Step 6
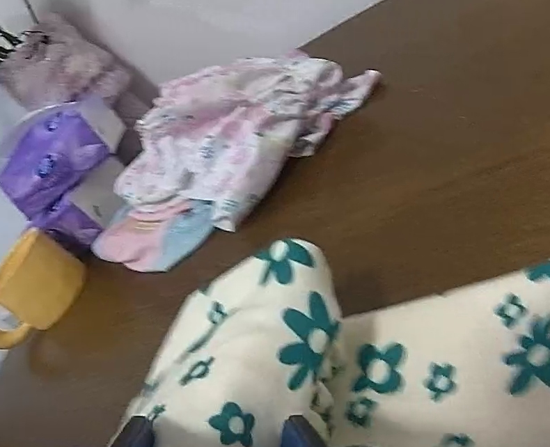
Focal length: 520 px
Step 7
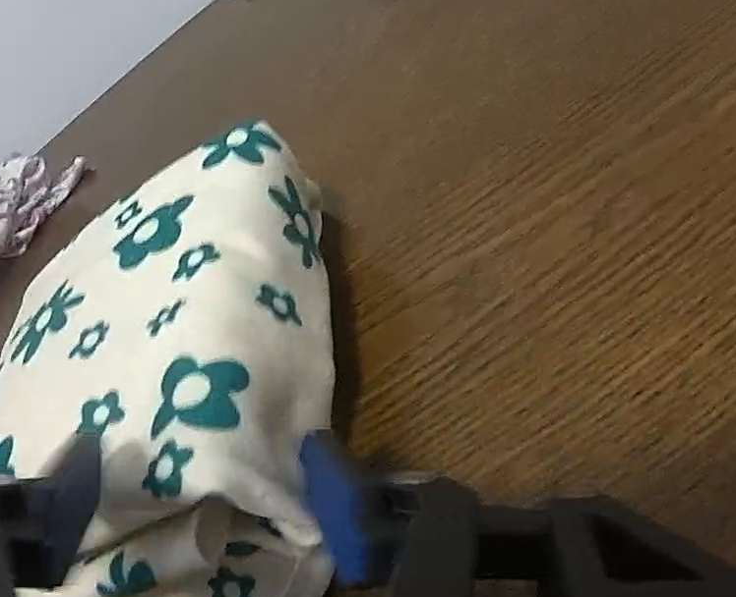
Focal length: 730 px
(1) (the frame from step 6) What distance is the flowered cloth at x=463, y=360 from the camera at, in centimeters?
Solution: about 18.1 cm
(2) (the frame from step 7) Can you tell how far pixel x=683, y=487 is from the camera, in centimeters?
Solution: about 14.3 cm
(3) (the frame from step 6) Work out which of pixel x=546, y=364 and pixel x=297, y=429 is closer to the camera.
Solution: pixel x=297, y=429
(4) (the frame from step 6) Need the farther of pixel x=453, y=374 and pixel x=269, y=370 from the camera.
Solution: pixel x=453, y=374
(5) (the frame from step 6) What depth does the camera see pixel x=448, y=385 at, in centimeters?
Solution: about 17.8 cm
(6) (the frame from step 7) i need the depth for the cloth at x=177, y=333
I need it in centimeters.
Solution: about 16.5 cm
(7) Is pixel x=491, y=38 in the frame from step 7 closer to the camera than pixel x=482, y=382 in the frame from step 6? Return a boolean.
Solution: false
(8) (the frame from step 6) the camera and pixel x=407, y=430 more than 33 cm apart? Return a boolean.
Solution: false
